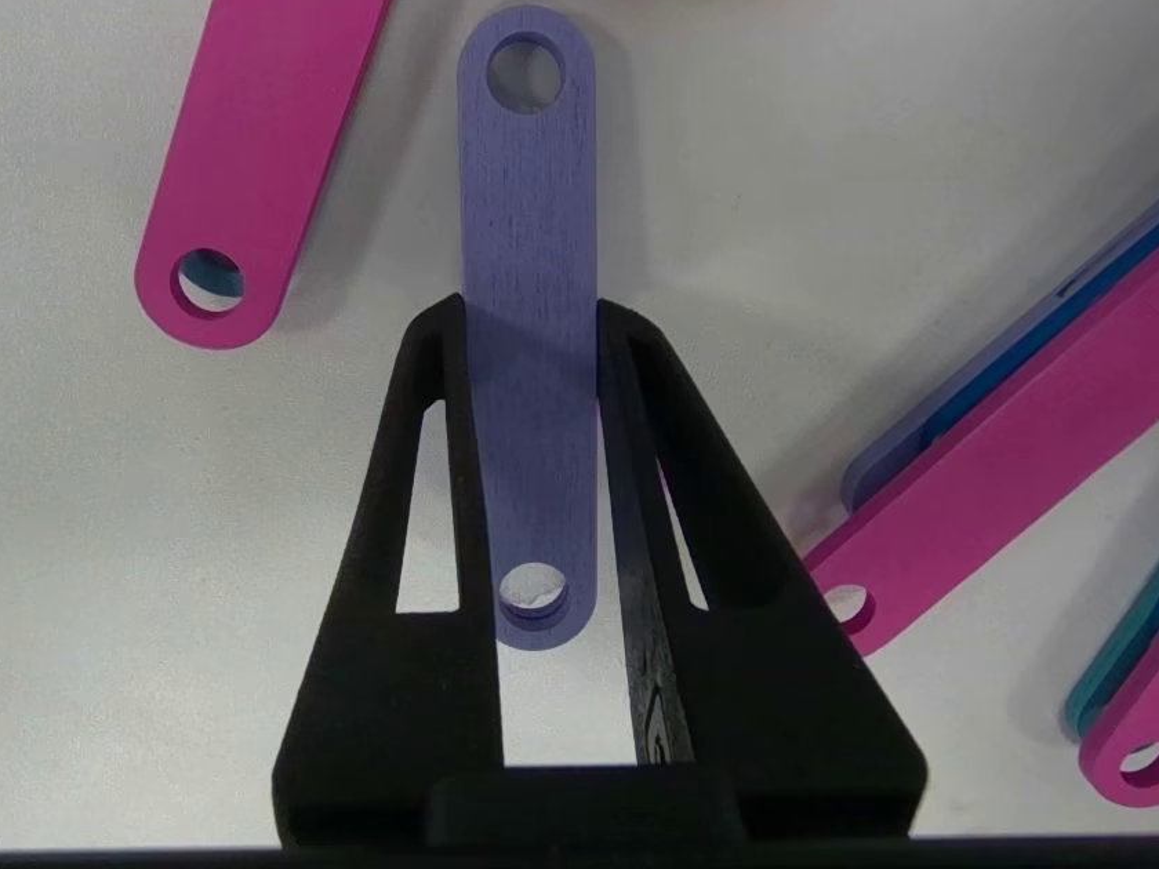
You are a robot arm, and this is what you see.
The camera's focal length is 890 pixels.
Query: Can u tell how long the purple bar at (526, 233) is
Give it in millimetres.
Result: 88 mm.
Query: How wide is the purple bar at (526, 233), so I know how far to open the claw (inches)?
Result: 0.7 in.
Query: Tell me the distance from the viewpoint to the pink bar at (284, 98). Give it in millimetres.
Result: 111 mm.
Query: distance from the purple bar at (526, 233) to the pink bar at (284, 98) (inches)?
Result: 1.4 in.
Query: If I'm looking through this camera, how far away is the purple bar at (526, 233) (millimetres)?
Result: 114 mm.
